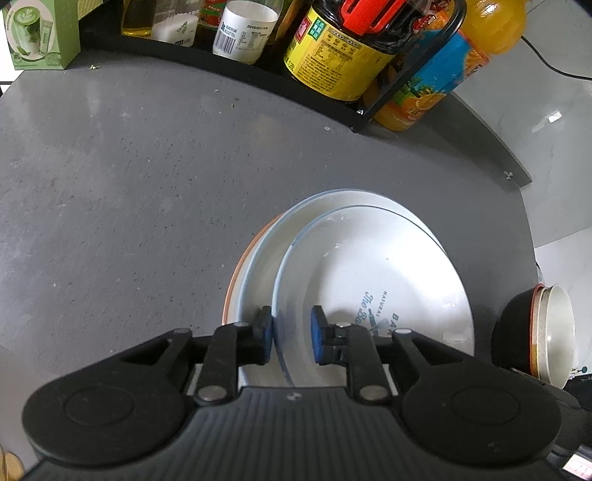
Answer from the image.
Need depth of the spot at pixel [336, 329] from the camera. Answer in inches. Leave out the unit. 4.5
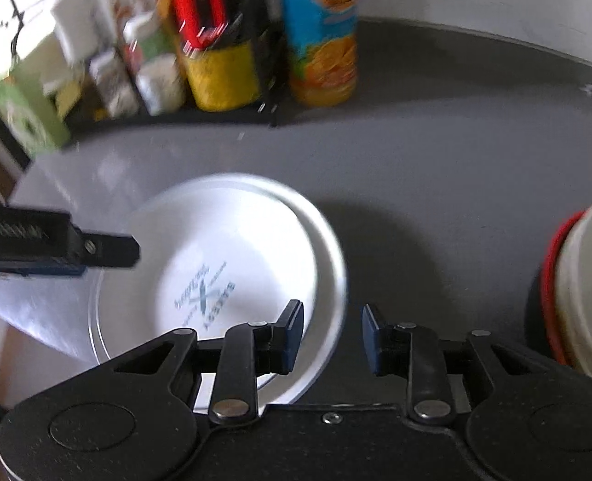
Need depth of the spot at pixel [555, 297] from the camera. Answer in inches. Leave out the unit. 6.6
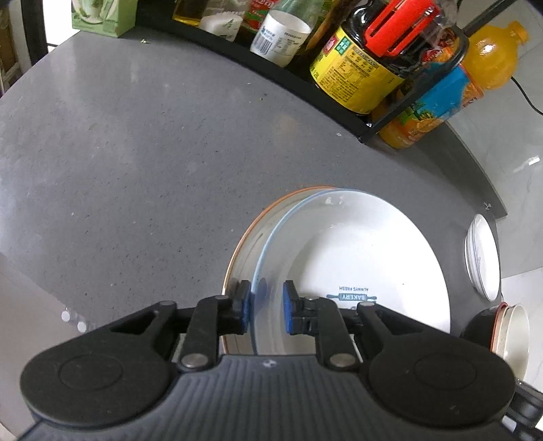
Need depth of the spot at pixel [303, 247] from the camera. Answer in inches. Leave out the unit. 7.9
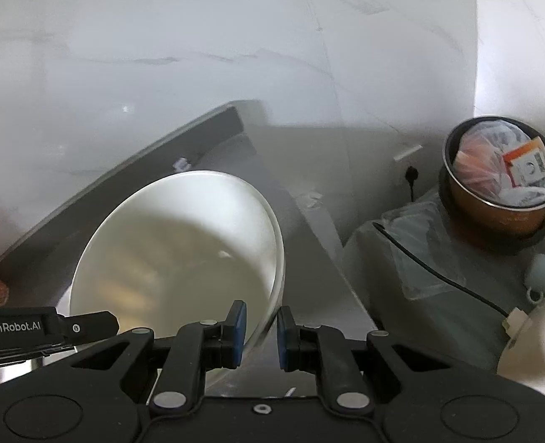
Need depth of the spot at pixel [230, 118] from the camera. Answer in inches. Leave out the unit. 17.4
